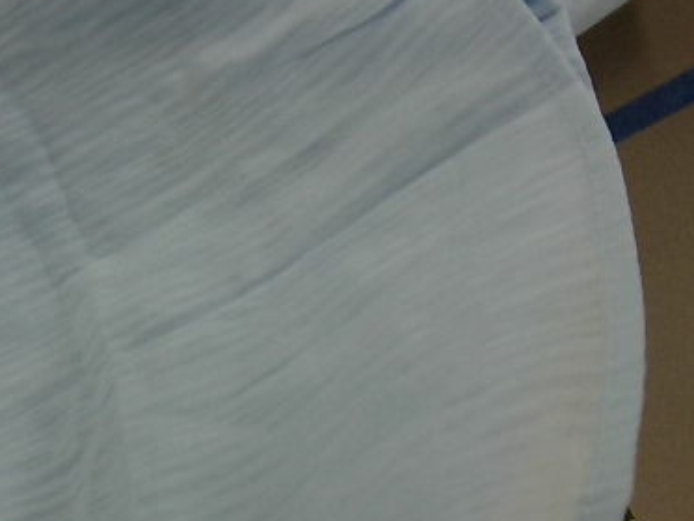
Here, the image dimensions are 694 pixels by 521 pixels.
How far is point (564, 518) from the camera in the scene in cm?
18.5

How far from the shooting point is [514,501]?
18.0 cm

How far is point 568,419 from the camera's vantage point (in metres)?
0.189

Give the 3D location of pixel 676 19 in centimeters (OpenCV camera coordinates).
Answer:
(10.0, -7.4, 27.6)

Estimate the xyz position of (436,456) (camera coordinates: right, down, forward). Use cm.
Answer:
(2.1, 4.6, 20.3)

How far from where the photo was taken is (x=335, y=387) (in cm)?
24.7

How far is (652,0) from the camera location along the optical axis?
0.901 feet

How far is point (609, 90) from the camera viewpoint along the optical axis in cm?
28.1

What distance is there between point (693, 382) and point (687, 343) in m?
0.014

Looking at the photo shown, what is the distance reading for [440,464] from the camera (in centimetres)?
20.1

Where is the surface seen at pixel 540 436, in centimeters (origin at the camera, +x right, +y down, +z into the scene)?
(4.1, 3.8, 18.8)

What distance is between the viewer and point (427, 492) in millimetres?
199

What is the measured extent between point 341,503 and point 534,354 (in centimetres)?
7.0

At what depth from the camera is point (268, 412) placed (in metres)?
0.256
